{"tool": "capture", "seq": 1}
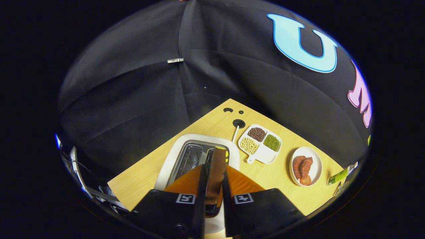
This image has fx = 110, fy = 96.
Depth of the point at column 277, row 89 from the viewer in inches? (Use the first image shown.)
17.1 inches
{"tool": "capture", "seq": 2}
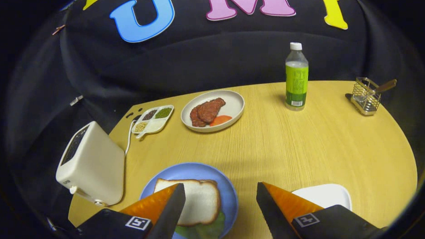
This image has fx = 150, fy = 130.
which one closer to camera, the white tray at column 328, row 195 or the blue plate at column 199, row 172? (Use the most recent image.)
the white tray
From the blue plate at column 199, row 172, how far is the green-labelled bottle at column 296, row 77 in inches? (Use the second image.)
13.7 inches
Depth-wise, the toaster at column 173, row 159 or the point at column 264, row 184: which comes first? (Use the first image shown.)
the toaster at column 173, row 159
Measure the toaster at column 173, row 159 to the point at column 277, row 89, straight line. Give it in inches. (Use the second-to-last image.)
20.6 inches
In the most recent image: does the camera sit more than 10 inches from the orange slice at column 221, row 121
yes
